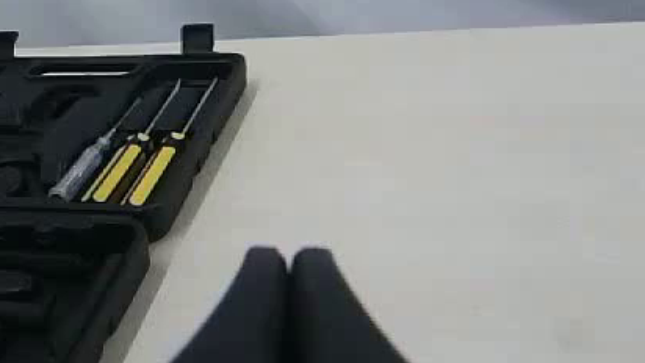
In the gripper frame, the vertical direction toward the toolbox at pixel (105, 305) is down.
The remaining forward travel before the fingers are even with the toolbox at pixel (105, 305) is 213 millimetres.
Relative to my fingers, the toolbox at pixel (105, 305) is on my left.
